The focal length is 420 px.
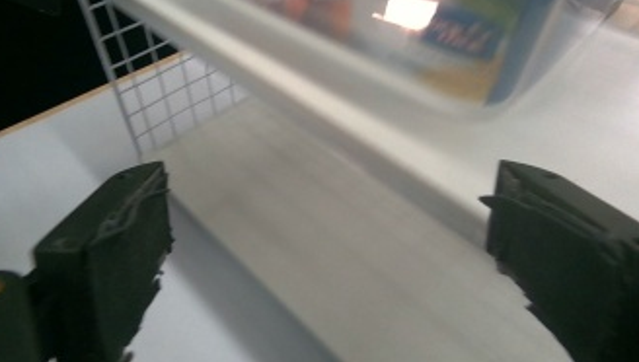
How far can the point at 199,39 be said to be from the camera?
19.7cm

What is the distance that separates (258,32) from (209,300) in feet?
0.690

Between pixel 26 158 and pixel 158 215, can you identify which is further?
pixel 26 158

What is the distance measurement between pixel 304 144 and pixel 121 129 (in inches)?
8.11

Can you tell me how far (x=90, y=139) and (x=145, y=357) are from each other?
253 millimetres

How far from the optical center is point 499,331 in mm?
298

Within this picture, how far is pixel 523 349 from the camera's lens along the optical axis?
29.1 cm

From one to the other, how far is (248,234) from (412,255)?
131 millimetres

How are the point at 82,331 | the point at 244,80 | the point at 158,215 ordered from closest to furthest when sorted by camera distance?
the point at 82,331 < the point at 158,215 < the point at 244,80

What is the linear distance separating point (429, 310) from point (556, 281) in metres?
0.240

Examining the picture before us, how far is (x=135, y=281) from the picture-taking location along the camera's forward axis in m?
0.077

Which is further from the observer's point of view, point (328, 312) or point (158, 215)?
point (328, 312)

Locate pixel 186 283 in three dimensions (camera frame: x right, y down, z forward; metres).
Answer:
(-0.106, 0.081, 0.331)

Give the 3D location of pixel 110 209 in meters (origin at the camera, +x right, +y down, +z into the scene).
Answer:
(-0.038, 0.005, 0.074)

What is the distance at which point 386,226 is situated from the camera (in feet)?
1.157

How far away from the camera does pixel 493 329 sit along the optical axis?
298 millimetres

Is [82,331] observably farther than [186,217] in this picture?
No

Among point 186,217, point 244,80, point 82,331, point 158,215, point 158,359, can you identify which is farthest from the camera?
point 186,217

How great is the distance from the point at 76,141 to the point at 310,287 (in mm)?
305

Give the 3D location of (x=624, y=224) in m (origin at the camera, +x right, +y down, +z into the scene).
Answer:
(0.049, 0.007, 0.072)

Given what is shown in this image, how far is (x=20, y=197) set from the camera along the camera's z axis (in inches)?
15.06

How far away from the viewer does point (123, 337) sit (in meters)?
0.073

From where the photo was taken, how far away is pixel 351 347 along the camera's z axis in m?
0.288
